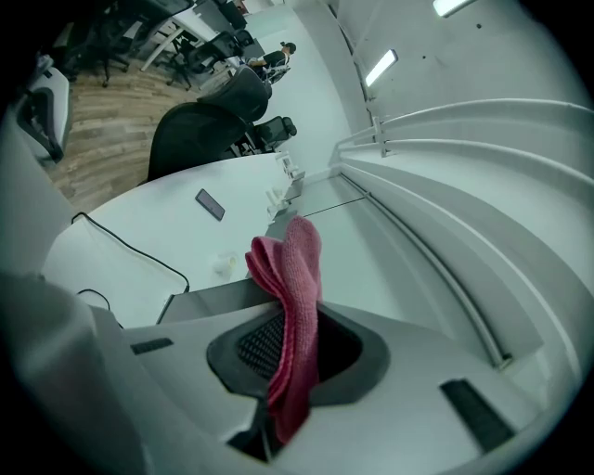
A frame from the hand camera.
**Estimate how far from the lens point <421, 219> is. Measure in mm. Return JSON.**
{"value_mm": 693}

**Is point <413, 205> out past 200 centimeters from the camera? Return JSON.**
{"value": false}

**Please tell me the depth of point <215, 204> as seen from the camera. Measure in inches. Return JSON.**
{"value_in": 24.4}

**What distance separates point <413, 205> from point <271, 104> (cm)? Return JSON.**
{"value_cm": 342.8}

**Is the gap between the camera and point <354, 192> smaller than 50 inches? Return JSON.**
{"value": false}

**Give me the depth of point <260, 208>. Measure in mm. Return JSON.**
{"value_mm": 1075}

